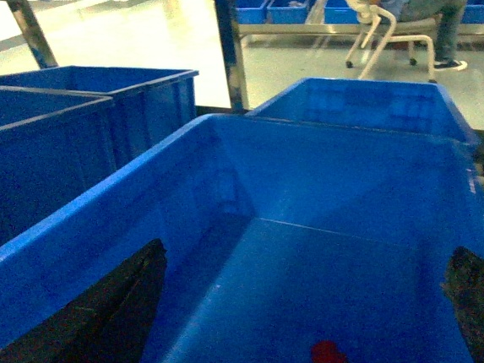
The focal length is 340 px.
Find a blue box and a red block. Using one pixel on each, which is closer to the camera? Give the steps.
Blue box: pixel (203, 127), depth ≈ 44.6 cm
Red block: pixel (329, 358), depth ≈ 31.9 cm
Depths: 31.9 < 44.6
Answer: red block
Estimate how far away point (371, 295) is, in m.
0.393
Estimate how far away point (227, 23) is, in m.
0.810
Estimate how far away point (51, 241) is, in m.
0.251
